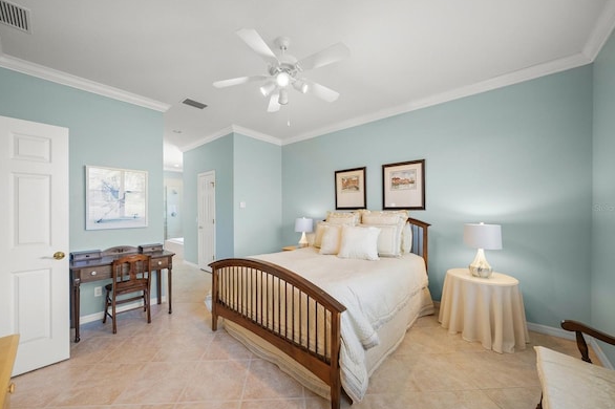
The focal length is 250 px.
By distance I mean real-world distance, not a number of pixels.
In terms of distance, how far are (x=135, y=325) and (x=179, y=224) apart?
6.28 metres

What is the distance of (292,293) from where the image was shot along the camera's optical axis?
1.86 m

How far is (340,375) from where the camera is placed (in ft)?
5.09

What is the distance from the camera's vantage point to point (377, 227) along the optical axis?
3.23 metres

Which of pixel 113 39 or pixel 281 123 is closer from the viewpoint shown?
pixel 113 39

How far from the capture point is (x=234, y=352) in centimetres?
223

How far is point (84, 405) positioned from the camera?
5.15ft

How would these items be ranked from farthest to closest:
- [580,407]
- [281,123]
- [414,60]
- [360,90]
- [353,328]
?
1. [281,123]
2. [360,90]
3. [414,60]
4. [353,328]
5. [580,407]

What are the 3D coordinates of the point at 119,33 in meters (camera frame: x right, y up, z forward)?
(-1.62, 1.47, 2.04)

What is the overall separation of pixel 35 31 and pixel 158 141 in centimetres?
155

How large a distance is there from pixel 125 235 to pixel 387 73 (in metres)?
3.79

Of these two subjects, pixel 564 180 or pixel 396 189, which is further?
pixel 396 189

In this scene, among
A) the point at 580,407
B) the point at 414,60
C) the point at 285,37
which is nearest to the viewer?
the point at 580,407

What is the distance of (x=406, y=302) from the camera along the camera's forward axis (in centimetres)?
248

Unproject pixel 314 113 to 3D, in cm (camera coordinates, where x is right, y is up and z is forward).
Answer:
(9, 143, 389)

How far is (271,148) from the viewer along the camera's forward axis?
16.6 ft

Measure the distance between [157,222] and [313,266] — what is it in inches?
95.2

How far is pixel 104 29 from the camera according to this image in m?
2.00

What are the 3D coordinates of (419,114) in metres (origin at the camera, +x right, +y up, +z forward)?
(1.53, 1.24, 3.50)

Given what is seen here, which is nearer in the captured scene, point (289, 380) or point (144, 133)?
point (289, 380)

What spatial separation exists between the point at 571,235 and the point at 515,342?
3.95ft

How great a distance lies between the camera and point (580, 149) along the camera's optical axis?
2.54 metres

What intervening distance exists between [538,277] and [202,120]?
4.94 meters
